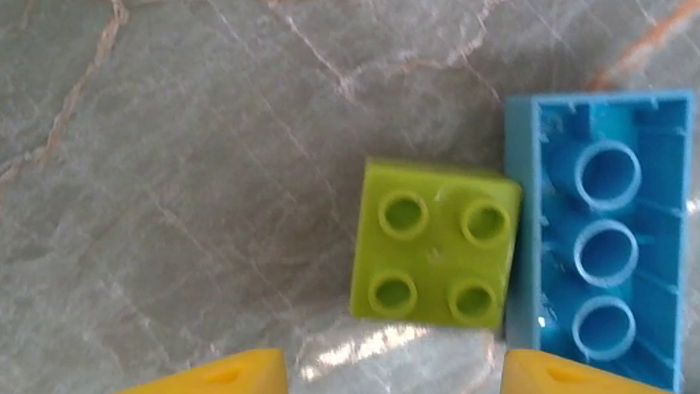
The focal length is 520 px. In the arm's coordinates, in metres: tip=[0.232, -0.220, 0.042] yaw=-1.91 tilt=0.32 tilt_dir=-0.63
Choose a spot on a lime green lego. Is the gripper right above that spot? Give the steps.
Lime green lego: at (436, 242)
Spot straight below the gripper: (381, 305)
Offset right in the picture ≈ 0.011 m
Offset up in the picture ≈ 0.021 m
Picture right, in the arm's axes = (cos(yaw), sin(yaw)) = (cos(-1.91), sin(-1.91)) = (-0.333, -0.943)
Picture up, in the arm's axes = (-sin(yaw), cos(yaw)) = (0.943, -0.333)
Move = offset right × picture right + offset up × picture up = 0.011 × (-0.333, -0.943) + 0.021 × (0.943, -0.333) = (0.016, -0.017) m
Goal = tip + move = (0.232, -0.220) + (0.016, -0.017) = (0.248, -0.237) m
Length of the move = √(0.016² + (-0.017)²) = 0.023 m
Lined up (within 0.02 m)? 0.023 ≥ 0.02, so no
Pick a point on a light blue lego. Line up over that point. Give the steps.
Light blue lego: at (605, 246)
Spot straight below the gripper: (381, 305)
Offset right in the picture ≈ 0.046 m
Offset up in the picture ≈ 0.018 m
Picture right, in the arm's axes = (cos(yaw), sin(yaw)) = (cos(-1.91), sin(-1.91)) = (-0.333, -0.943)
Picture up, in the arm's axes = (-sin(yaw), cos(yaw)) = (0.943, -0.333)
Move = offset right × picture right + offset up × picture up = 0.046 × (-0.333, -0.943) + 0.018 × (0.943, -0.333) = (0.002, -0.049) m
Goal = tip + move = (0.232, -0.220) + (0.002, -0.049) = (0.234, -0.269) m
Length of the move = √(0.002² + (-0.049)²) = 0.049 m
Lined up before the move (within 0.02 m)? 0.049 ≥ 0.02, so no
